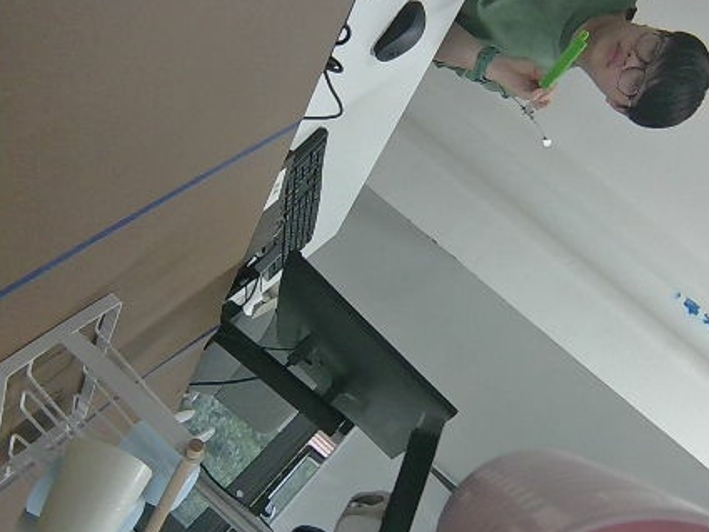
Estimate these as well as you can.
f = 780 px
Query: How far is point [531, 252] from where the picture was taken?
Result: Maybe 102.4 inches.
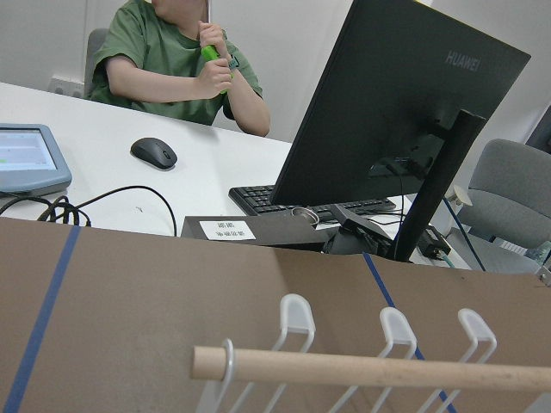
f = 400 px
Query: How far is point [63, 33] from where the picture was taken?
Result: Maybe 78.1 inches.
